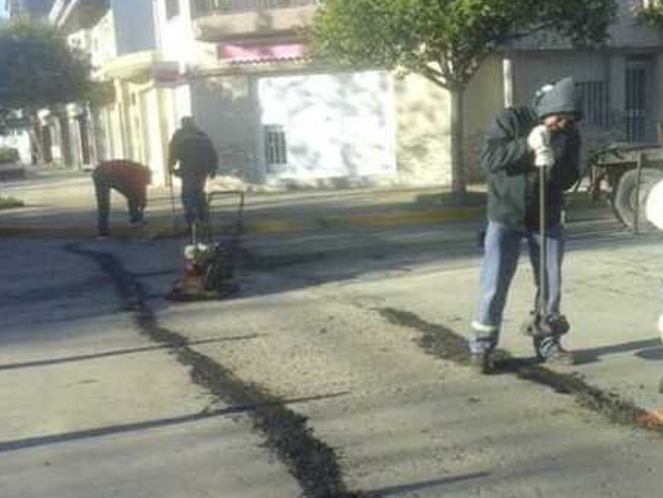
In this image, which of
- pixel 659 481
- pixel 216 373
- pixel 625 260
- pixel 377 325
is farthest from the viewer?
pixel 625 260

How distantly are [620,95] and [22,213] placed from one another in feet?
42.9

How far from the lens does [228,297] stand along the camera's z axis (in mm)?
10094

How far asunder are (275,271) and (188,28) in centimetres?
1365

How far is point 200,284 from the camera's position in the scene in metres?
9.97

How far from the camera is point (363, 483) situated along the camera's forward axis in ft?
15.3

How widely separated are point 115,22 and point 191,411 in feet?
87.7

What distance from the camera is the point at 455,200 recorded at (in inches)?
702

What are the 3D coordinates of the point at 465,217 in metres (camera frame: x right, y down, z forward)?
(2.23, -0.51, 16.99)

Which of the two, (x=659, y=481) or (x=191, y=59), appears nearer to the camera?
(x=659, y=481)

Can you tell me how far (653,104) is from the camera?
23402mm

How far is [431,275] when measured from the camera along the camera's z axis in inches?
425

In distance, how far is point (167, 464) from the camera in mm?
5092

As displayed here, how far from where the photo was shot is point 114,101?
34.0 meters

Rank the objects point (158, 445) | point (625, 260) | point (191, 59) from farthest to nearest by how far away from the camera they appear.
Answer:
point (191, 59) > point (625, 260) > point (158, 445)

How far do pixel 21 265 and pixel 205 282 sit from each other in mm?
4555

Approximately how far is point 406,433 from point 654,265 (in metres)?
6.15

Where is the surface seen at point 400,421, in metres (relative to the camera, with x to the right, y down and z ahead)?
(0.38, 0.94, 5.58)

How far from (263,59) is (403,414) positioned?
18.1 m

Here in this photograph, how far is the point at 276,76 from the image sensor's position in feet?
76.7

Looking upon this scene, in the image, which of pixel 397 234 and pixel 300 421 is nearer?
pixel 300 421

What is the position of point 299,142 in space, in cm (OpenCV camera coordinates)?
(-72, -240, 2350)

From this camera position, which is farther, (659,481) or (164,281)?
(164,281)
